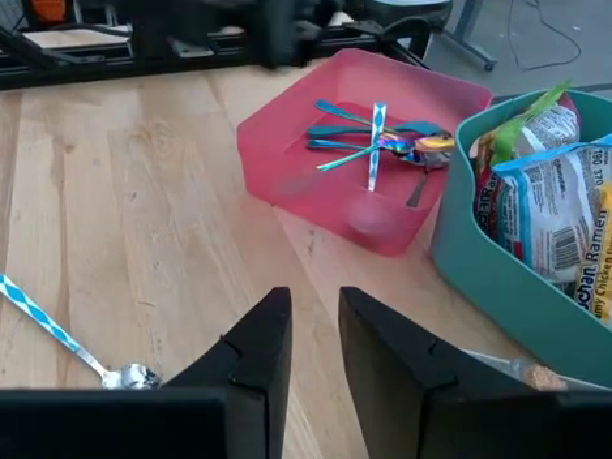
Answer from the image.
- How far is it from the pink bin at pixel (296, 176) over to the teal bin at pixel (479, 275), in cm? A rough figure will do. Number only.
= 17
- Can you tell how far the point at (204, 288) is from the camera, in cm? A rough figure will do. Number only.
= 34
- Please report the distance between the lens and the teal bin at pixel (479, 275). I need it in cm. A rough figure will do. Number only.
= 34
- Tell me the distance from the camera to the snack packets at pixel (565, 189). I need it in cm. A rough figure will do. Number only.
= 33
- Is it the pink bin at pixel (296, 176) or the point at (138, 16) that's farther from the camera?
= pink bin at pixel (296, 176)
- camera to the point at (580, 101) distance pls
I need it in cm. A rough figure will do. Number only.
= 38
